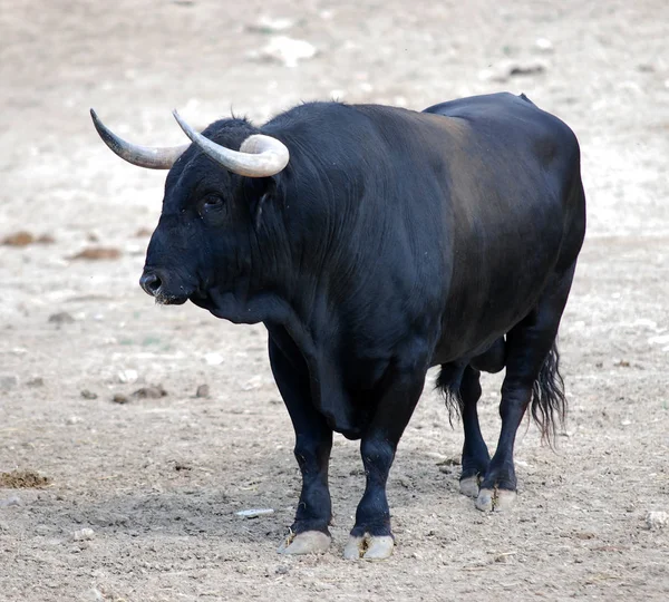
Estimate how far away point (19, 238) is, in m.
30.38
